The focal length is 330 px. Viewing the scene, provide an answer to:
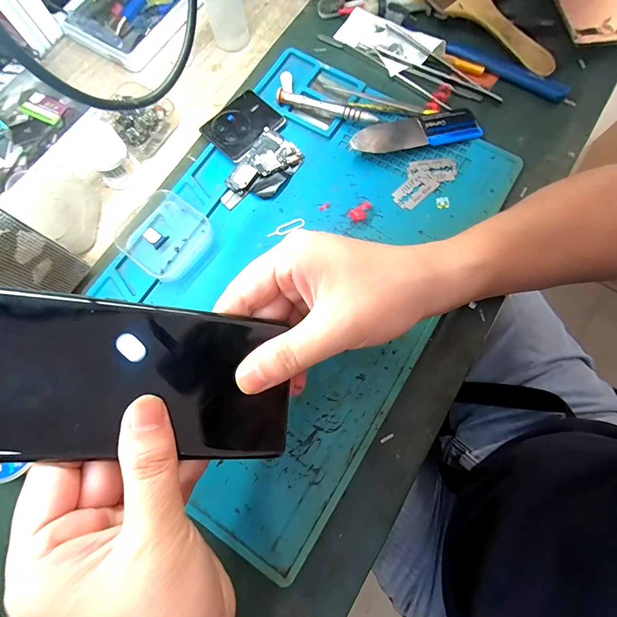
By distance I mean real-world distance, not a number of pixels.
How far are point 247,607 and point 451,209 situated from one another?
325 millimetres

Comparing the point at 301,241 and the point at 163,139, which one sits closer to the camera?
the point at 301,241

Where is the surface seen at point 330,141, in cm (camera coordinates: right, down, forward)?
(2.0, -15.2, 29.7)

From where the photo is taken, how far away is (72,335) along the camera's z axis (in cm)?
15.2

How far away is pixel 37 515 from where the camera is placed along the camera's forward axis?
13.0 centimetres

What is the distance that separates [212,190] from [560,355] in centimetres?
51.6

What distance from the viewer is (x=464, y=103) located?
0.990ft

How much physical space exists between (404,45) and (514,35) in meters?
0.101

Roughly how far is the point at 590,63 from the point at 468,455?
0.436 m

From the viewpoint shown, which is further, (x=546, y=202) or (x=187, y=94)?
(x=187, y=94)

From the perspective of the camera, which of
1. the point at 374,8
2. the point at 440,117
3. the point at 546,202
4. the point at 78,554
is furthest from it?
the point at 374,8

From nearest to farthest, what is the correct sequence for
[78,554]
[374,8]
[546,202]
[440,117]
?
1. [78,554]
2. [546,202]
3. [440,117]
4. [374,8]

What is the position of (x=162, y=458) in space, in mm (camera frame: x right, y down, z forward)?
(-64, 66, 143)

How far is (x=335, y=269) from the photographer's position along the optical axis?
0.163m

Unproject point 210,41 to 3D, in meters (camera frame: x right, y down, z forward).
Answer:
(-0.100, -0.272, 0.333)

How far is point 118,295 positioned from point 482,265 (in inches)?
10.25

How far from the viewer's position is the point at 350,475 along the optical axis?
0.229 metres

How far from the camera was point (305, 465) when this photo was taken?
0.760 ft

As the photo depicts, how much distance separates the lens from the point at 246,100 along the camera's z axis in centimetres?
30.2

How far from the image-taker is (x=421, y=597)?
16.02 inches

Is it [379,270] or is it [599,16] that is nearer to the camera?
[379,270]

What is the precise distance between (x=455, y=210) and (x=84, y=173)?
0.316 metres

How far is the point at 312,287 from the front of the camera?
0.171 meters
